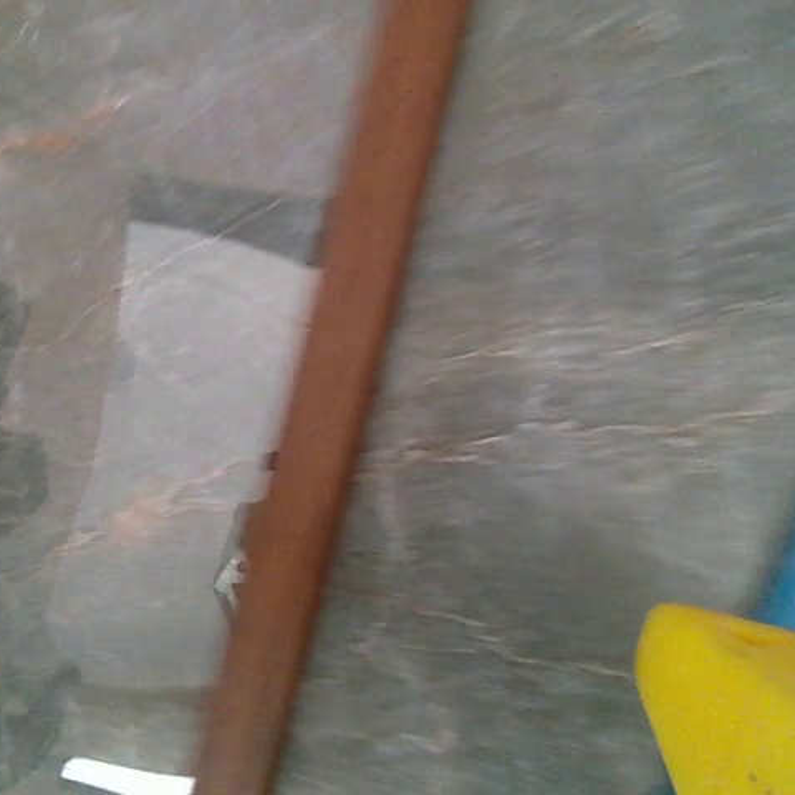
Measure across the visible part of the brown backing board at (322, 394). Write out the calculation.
Actual size ≈ 1.7 cm
Edge pixels: (293, 387), (367, 406)
Apparent size = √((367 − 293)² + (406 − 387)²) = 76 px
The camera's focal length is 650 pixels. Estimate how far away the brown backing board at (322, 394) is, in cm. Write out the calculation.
Distance from the camera = focal length × actual size ÷ apparent size = 650 × 1.7 ÷ 76 = 14.5 cm
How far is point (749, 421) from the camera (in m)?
0.127
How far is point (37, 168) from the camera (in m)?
0.167
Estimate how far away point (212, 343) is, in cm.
15.3
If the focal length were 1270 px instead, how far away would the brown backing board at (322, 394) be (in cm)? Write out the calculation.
Distance from the camera = focal length × actual size ÷ apparent size = 1270 × 1.7 ÷ 76 = 28.4 cm
